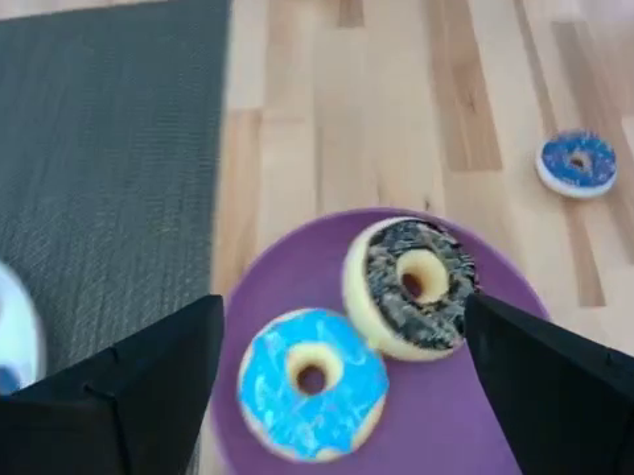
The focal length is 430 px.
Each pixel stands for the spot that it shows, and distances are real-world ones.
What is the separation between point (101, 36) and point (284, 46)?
181 millimetres

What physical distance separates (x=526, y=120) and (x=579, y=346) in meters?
0.288

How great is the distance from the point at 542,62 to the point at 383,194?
171 mm

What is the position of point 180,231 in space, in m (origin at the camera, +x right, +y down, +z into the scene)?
(-0.100, -0.004, 0.310)

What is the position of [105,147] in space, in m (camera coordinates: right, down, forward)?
(-0.174, -0.074, 0.347)

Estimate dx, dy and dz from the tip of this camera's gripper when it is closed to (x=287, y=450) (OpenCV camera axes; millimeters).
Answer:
(-23, 90, 109)

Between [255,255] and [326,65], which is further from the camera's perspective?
[326,65]

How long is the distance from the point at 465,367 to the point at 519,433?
0.177 metres

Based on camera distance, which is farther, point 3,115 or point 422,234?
point 3,115

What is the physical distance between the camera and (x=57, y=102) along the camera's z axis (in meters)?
0.373

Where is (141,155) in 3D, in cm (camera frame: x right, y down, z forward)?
(-14.1, -6.6, 34.1)

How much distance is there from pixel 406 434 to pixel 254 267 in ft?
0.430

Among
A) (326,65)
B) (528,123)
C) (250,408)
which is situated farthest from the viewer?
(326,65)

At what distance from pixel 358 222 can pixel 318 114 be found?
0.367 ft

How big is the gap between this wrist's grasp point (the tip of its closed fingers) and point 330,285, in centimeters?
16.4

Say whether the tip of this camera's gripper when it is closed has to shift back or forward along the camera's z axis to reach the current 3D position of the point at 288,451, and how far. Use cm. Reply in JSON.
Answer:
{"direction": "forward", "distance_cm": 10.9}

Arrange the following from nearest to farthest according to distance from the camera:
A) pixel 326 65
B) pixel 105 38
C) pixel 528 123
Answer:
pixel 528 123 → pixel 326 65 → pixel 105 38

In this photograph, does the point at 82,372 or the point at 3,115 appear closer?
the point at 82,372

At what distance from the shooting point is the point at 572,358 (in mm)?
70

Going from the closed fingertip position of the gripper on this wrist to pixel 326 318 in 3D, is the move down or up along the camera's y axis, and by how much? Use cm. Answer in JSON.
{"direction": "down", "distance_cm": 2.5}

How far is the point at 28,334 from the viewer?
0.877 feet

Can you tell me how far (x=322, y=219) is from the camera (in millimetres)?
274

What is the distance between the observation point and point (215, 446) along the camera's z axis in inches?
9.93

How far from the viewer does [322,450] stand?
0.709ft

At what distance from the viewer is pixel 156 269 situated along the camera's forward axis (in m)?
0.300

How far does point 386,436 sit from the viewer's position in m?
0.240

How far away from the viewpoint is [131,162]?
339mm
